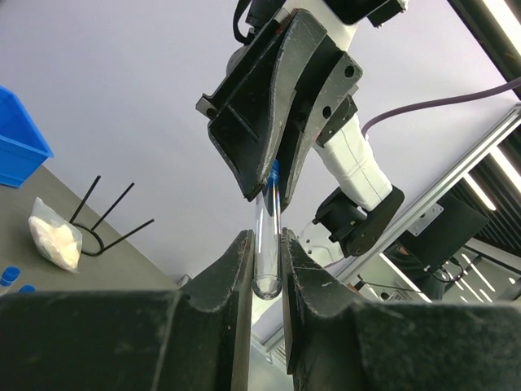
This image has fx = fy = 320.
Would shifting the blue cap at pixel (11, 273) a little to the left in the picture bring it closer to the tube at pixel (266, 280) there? no
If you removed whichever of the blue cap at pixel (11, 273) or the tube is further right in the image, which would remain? the blue cap
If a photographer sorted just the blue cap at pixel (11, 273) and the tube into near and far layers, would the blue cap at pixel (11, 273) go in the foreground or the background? the background
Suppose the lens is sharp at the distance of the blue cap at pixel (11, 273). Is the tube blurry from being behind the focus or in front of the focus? in front of the focus
